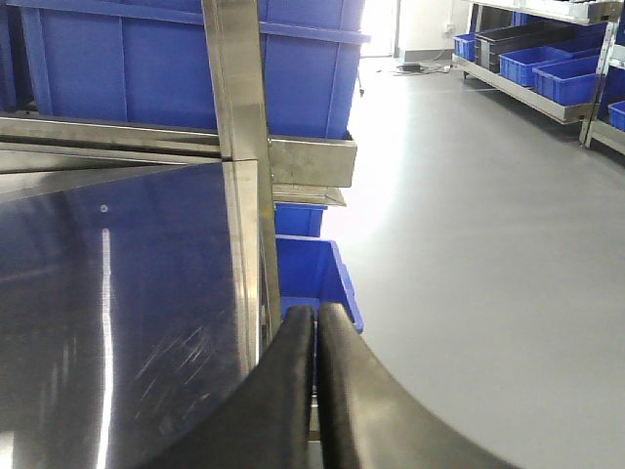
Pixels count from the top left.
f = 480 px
the point at column 326, row 66 vs the point at column 213, row 351 nearer: point at column 213, row 351
which farther the point at column 225, row 26 vs the point at column 33, row 347: point at column 225, row 26
nearer of the point at column 517, row 172 and the point at column 376, row 343: point at column 376, row 343
sensor-to-point at column 408, row 150 distance (centimetres): 294.7
